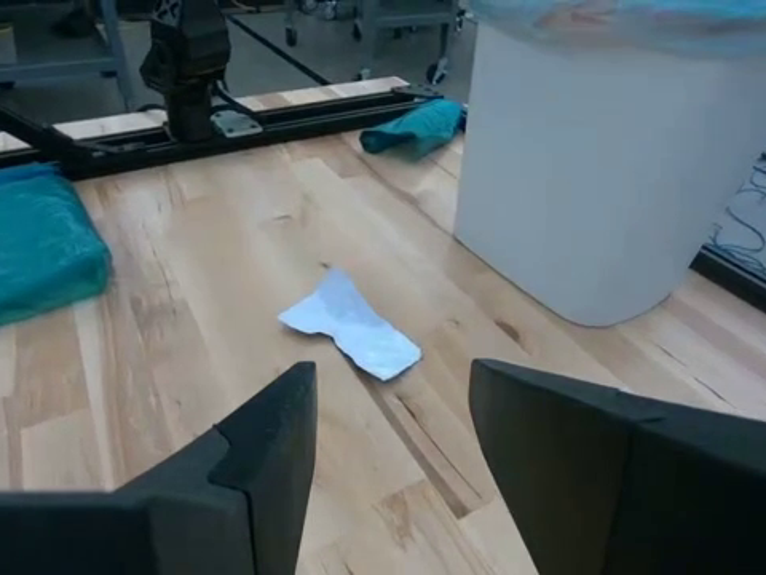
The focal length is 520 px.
distance from fingertips to the white paper scrap at (332, 312)	322 mm
EE-frame delta to the light blue bag at (726, 29)	195 mm to the right, 91 mm up and 211 mm forward
